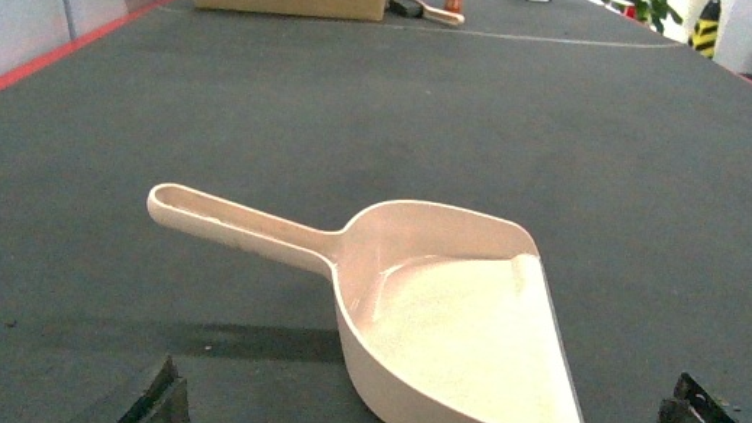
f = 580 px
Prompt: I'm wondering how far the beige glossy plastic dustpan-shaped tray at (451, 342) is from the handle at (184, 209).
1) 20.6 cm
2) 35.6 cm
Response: 1)

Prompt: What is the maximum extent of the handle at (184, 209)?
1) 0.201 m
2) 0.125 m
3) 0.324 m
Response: 2)

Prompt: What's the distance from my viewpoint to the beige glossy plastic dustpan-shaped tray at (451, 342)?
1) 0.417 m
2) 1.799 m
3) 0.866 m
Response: 1)

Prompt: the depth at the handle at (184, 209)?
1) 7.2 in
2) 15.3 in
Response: 2)

